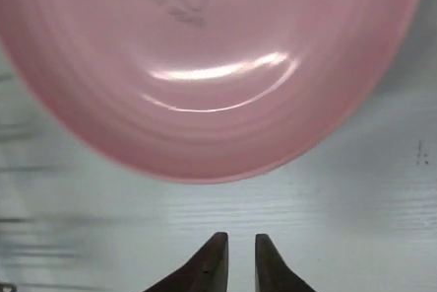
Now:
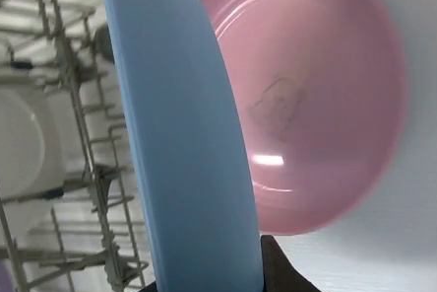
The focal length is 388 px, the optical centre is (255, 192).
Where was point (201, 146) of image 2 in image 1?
moved
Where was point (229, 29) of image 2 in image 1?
out of view
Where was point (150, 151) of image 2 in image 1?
moved
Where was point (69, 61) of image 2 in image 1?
out of view
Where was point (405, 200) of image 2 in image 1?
[375, 105]
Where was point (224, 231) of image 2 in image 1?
moved
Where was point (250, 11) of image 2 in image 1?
out of view
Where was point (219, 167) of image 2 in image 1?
moved
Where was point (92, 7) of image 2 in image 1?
out of view
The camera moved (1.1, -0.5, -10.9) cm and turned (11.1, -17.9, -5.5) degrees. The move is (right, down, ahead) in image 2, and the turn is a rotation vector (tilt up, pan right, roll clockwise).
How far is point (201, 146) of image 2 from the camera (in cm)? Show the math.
Same point in image 1: it moved, so can't triangulate
Depth by eye ≈ 7.6 cm
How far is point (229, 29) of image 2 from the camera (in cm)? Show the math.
Same point in image 1: out of view, so can't triangulate
Depth by eye ≈ 30.1 cm
